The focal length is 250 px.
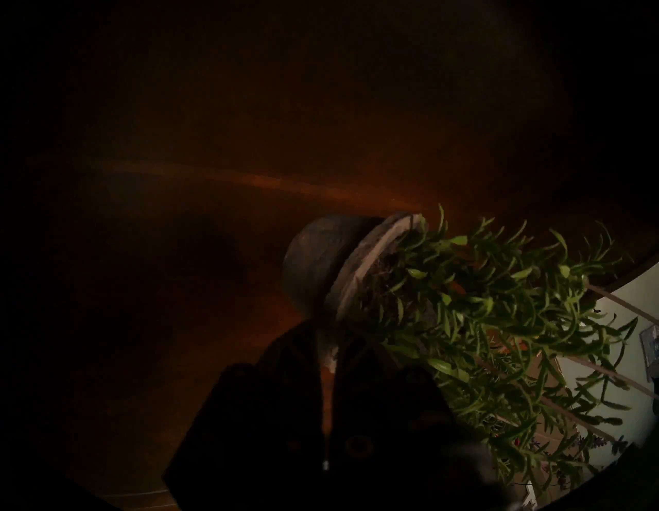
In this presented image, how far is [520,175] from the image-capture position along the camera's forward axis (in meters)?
0.480

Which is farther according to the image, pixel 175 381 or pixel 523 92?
pixel 523 92

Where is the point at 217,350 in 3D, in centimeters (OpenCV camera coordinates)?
(-8.5, 7.4, 18.5)

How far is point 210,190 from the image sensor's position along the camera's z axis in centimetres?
25.5

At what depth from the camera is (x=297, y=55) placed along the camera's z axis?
0.189 m

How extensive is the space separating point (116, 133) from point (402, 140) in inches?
12.42

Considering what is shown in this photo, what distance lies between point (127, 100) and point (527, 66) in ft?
1.387

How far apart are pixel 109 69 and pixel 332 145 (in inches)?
8.91

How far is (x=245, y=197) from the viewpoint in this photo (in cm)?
27.6

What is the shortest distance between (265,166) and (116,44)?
0.184 m

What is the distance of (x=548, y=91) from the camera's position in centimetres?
27.5

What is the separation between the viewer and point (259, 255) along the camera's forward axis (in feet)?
0.814

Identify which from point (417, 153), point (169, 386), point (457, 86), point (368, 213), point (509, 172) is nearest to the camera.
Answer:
point (169, 386)

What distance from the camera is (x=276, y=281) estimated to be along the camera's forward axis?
0.797ft

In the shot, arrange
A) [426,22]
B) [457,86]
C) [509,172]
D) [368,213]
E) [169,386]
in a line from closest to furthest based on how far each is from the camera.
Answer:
[169,386], [426,22], [457,86], [368,213], [509,172]

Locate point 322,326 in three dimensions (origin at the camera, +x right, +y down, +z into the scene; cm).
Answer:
(-0.2, 3.5, 11.9)

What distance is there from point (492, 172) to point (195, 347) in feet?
1.766

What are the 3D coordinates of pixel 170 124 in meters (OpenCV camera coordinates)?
(-0.143, -0.118, 0.206)

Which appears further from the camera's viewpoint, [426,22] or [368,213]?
[368,213]

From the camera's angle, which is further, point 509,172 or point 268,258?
point 509,172

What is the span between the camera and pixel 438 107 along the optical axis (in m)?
0.276

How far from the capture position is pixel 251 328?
208 mm

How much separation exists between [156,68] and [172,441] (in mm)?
271
